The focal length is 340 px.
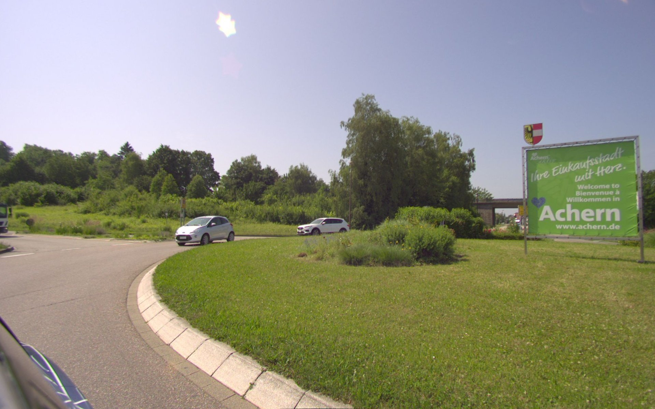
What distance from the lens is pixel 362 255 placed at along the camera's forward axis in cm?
829

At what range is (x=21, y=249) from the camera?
17612 mm

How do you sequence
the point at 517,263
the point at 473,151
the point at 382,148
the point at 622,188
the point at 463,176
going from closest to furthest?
the point at 517,263 → the point at 622,188 → the point at 382,148 → the point at 463,176 → the point at 473,151

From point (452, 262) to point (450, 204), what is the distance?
60.5m

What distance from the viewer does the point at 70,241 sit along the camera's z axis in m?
23.7

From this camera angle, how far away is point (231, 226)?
19393mm

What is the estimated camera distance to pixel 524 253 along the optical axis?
1048 centimetres

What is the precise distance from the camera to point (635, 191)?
353 inches

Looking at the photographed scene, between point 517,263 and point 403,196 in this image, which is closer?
point 517,263

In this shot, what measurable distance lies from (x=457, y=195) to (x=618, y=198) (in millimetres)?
56553

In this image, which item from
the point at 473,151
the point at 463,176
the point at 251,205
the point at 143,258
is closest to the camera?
the point at 143,258

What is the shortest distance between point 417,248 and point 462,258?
1.84 m

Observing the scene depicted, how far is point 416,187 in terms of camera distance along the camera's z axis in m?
52.1

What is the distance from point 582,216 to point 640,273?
262 centimetres

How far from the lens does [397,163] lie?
46673mm

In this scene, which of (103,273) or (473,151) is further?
(473,151)

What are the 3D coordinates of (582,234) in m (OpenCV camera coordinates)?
(7.28, 0.85, 9.52)

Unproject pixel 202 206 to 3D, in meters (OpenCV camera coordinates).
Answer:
(-18.35, 0.47, 52.28)

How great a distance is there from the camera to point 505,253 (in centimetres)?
1033

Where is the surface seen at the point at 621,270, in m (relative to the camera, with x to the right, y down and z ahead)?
(6.53, 1.44, 7.44)

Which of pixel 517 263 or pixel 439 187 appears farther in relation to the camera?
pixel 439 187

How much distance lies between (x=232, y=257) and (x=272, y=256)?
3.78 ft

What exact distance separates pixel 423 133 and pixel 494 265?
48.0 m
